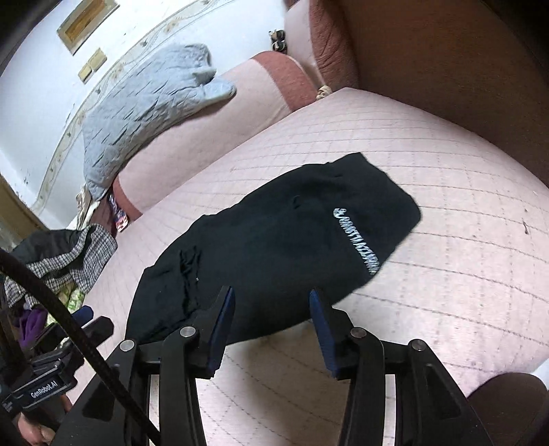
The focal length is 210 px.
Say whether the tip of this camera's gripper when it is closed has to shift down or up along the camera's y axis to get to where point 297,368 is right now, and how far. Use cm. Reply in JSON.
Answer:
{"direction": "down", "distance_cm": 7.0}

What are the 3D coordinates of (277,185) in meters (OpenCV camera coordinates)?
(0.007, -0.059, 0.240)

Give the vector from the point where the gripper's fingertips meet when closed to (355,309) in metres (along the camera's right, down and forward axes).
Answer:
(0.065, 0.022, 0.019)

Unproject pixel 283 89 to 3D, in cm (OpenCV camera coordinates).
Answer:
(3.4, -41.5, 49.3)

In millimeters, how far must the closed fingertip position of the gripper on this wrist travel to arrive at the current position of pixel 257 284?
63

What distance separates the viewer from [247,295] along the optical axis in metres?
0.189

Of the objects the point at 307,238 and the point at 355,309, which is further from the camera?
the point at 307,238

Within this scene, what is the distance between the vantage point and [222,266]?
241mm

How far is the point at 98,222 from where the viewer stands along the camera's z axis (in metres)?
0.604

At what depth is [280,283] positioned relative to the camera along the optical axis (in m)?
0.178

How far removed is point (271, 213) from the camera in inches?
9.53

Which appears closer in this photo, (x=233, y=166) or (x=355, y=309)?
(x=355, y=309)

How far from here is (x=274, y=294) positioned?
175mm

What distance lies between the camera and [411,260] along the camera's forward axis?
14.5cm

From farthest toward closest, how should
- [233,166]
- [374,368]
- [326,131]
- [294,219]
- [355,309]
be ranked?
[233,166]
[326,131]
[294,219]
[355,309]
[374,368]

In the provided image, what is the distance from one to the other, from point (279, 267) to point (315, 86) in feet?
1.922

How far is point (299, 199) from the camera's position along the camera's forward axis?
0.214 meters

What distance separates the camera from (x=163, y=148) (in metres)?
0.561

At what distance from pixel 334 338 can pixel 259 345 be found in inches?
4.90

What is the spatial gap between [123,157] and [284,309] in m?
0.738

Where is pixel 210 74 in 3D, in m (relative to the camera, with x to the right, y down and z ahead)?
(-0.199, -0.525, 0.515)

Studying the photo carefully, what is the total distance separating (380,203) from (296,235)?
8.3 centimetres

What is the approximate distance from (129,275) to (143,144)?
438mm

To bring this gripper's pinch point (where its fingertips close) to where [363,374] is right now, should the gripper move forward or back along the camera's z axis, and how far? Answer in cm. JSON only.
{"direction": "back", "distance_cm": 7.7}

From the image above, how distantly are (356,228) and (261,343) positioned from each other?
132mm

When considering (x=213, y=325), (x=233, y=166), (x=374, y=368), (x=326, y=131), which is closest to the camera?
(x=374, y=368)

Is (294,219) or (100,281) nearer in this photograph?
(294,219)
